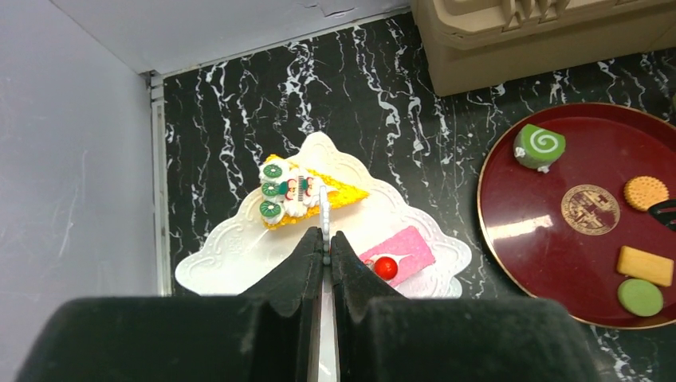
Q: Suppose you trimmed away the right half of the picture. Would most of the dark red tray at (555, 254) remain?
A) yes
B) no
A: B
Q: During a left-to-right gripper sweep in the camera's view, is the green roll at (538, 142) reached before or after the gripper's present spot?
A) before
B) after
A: B
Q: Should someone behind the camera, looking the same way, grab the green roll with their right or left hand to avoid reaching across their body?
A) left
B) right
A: B
